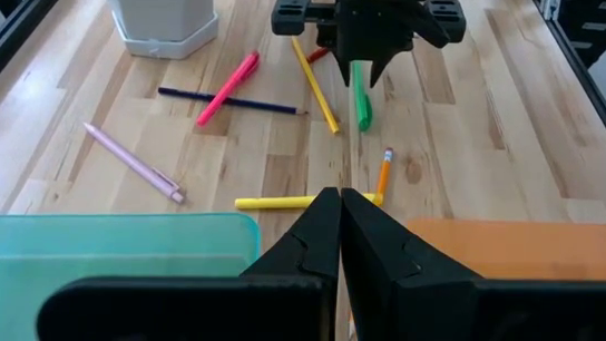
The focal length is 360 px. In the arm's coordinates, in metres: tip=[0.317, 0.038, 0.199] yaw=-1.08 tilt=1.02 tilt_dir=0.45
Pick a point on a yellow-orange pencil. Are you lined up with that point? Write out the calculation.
Yellow-orange pencil: pixel (390, 150)
Where the gripper would land, going straight down: (310, 339)
Gap right in the picture ≈ 0.085 m
Gap up in the picture ≈ 0.180 m
Picture right, in the arm's axes = (cos(yaw), sin(yaw)) = (cos(-1.08), sin(-1.08)) = (0.471, -0.882)
Picture up, in the arm's axes = (-sin(yaw), cos(yaw)) = (0.882, 0.471)
Move = gap right · picture right + gap up · picture up = 0.085 · (0.471, -0.882) + 0.180 · (0.882, 0.471) = (0.199, 0.010) m
New position = tip + move = (0.317, 0.038) + (0.199, 0.010) = (0.516, 0.048) m
Length of the move = √(0.199² + 0.010²) = 0.199 m
Lined up (within 0.02 m)? 0.199 ≥ 0.02, so no
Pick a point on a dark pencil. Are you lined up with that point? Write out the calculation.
Dark pencil: pixel (169, 91)
Where the gripper would land, going straight down: (310, 339)
Gap right in the picture ≈ -0.163 m
Gap up in the picture ≈ 0.249 m
Picture right, in the arm's axes = (cos(yaw), sin(yaw)) = (cos(-1.08), sin(-1.08)) = (0.471, -0.882)
Picture up, in the arm's axes = (-sin(yaw), cos(yaw)) = (0.882, 0.471)
Move = gap right · picture right + gap up · picture up = -0.163 · (0.471, -0.882) + 0.249 · (0.882, 0.471) = (0.143, 0.261) m
New position = tip + move = (0.317, 0.038) + (0.143, 0.261) = (0.460, 0.299) m
Length of the move = √(0.143² + 0.261²) = 0.298 m
Lined up (within 0.02 m)? 0.298 ≥ 0.02, so no
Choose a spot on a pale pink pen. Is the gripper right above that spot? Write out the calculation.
Pale pink pen: pixel (169, 188)
Where the gripper would land, going straight down: (310, 339)
Gap right in the picture ≈ -0.134 m
Gap up in the picture ≈ 0.124 m
Picture right, in the arm's axes = (cos(yaw), sin(yaw)) = (cos(-1.08), sin(-1.08)) = (0.471, -0.882)
Picture up, in the arm's axes = (-sin(yaw), cos(yaw)) = (0.882, 0.471)
Move = gap right · picture right + gap up · picture up = -0.134 · (0.471, -0.882) + 0.124 · (0.882, 0.471) = (0.046, 0.177) m
New position = tip + move = (0.317, 0.038) + (0.046, 0.177) = (0.363, 0.215) m
Length of the move = √(0.046² + 0.177²) = 0.183 m
Lined up (within 0.02 m)? 0.183 ≥ 0.02, so no
